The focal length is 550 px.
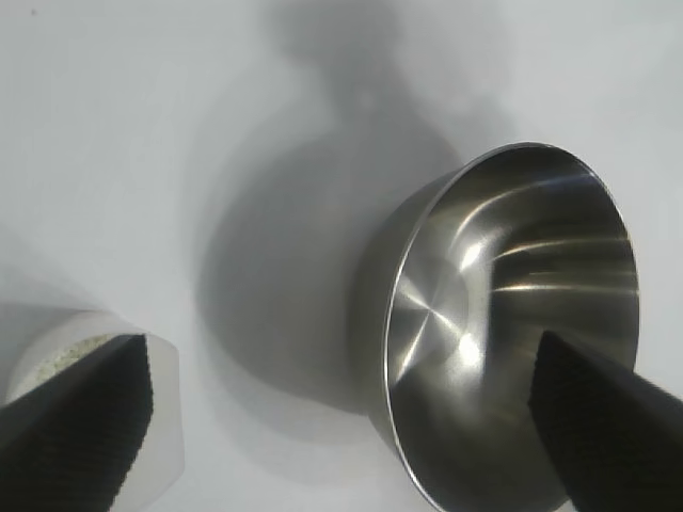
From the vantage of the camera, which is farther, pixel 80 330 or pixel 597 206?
pixel 597 206

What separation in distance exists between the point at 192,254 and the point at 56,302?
7.1 centimetres

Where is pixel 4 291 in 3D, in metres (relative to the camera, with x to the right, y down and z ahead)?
(-0.162, 0.023, 0.263)

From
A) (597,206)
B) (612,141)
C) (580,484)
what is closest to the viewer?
(580,484)

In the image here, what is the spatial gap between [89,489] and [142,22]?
262 millimetres

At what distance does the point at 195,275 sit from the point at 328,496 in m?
0.17

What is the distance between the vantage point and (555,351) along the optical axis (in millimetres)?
113

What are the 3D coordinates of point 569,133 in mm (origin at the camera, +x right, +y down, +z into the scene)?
(189, -93, 474)

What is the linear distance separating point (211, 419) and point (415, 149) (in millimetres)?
222

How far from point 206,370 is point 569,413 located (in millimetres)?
246

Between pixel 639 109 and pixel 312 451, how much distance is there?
43.7cm

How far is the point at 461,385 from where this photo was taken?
372mm

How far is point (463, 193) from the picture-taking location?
346 millimetres

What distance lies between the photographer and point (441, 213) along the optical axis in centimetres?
36.0

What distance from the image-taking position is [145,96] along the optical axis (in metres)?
0.30

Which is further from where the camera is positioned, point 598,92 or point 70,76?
point 598,92

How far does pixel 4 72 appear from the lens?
26.1cm

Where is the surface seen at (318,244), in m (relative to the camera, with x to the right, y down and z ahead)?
(-0.019, 0.002, 0.352)

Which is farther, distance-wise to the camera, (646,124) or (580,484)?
(646,124)

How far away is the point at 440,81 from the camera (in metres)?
0.40

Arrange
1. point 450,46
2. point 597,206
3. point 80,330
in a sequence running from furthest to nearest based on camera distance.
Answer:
point 450,46 → point 597,206 → point 80,330

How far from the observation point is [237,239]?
32.4 cm

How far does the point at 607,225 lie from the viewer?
323 millimetres
